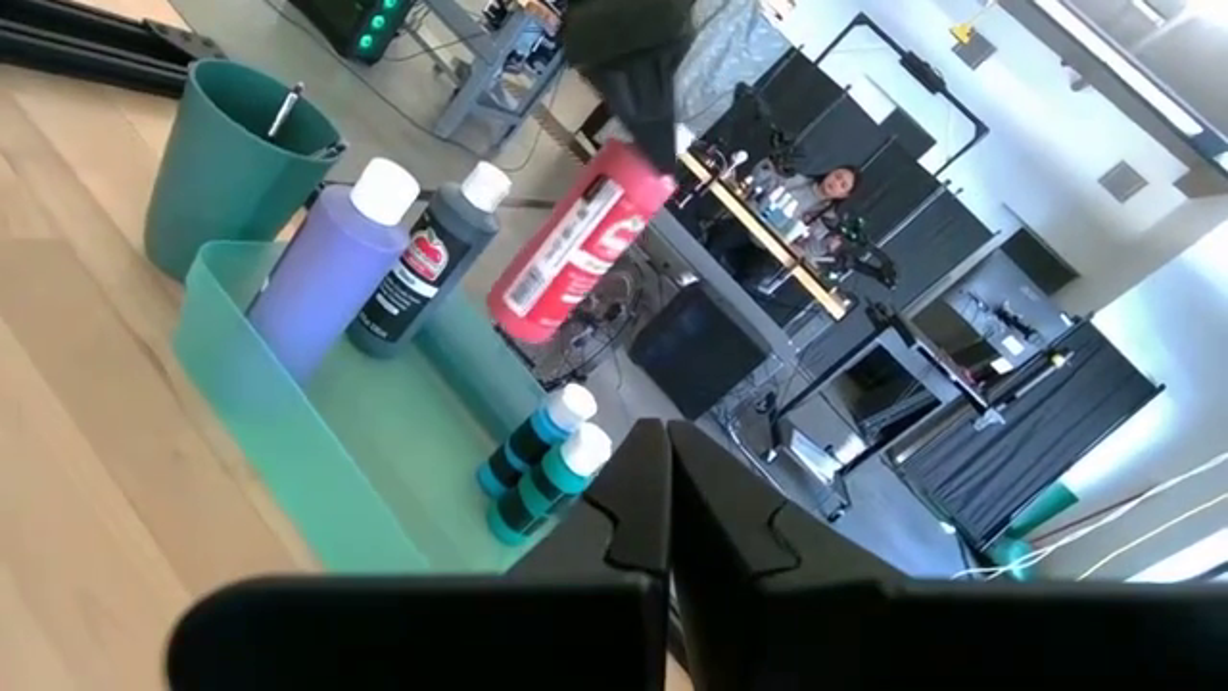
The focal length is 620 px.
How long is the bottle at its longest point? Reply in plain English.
13.7 cm.

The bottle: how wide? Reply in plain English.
Something like 4.8 cm.

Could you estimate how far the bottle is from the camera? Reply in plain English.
Approximately 36.9 cm.

